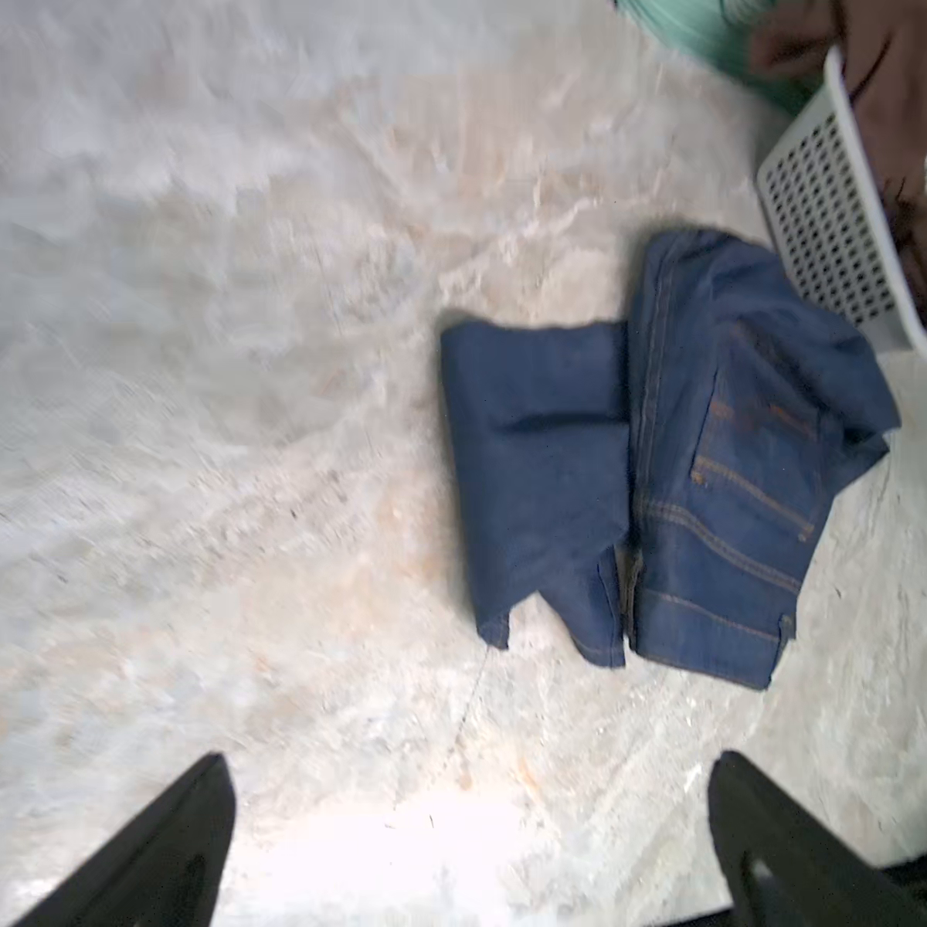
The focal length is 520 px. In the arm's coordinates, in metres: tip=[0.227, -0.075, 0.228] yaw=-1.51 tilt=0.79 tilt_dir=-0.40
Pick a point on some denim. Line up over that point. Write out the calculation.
Denim: at (670, 439)
Where the gripper would land: (316, 652)
Gap right in the picture ≈ 0.220 m
Gap up in the picture ≈ 0.124 m
Picture right, in the arm's axes = (cos(yaw), sin(yaw)) = (cos(-1.51), sin(-1.51)) = (0.061, -0.998)
Picture up, in the arm's axes = (-sin(yaw), cos(yaw)) = (0.998, 0.061)
Move = gap right · picture right + gap up · picture up = 0.220 · (0.061, -0.998) + 0.124 · (0.998, 0.061) = (0.137, -0.212) m
Target = tip + move = (0.227, -0.075) + (0.137, -0.212) = (0.364, -0.287) m
Length of the move = √(0.137² + (-0.212)²) = 0.252 m
Lined up before the move (within 0.02 m)? 0.252 ≥ 0.02, so no
